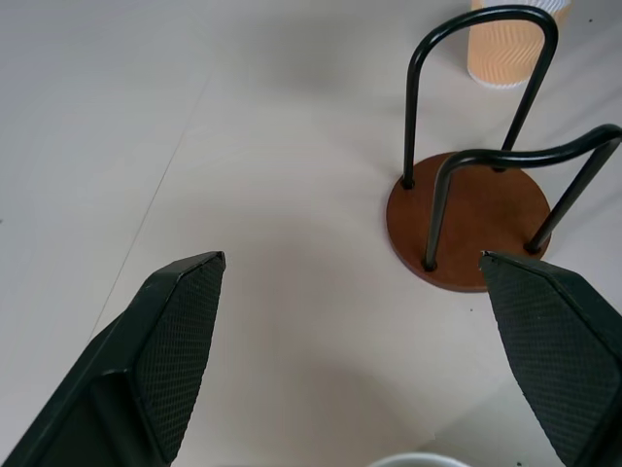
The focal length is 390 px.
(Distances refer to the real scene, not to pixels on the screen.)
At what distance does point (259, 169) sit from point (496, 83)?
7.91 inches

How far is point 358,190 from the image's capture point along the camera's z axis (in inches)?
11.37

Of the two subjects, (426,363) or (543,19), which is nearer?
(543,19)

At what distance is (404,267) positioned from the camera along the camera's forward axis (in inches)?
10.12

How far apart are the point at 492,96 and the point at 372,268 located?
17.4 cm

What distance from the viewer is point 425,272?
0.245 metres

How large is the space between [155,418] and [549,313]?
0.244ft

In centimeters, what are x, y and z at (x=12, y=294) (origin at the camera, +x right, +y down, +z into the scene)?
(-24.9, 4.9, 31.4)

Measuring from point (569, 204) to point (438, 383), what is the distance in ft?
0.393

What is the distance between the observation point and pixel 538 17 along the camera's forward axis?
0.165 m

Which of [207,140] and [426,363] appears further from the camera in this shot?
[207,140]

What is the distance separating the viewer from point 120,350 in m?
0.060

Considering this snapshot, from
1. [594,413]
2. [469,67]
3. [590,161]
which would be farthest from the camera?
[469,67]

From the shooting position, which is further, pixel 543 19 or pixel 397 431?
pixel 397 431

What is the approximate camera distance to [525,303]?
8.1 cm

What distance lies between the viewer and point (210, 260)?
0.310 feet

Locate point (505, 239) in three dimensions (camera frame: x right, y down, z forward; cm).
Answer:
(12.4, 0.3, 24.3)

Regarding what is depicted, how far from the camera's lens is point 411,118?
0.212 meters

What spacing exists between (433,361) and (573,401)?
17.0 cm

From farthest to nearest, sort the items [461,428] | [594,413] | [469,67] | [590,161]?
[469,67] > [461,428] > [590,161] > [594,413]

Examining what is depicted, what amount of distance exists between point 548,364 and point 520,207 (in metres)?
0.204

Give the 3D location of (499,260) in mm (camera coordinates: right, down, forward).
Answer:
(46, 6, 94)

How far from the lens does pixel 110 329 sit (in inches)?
2.58
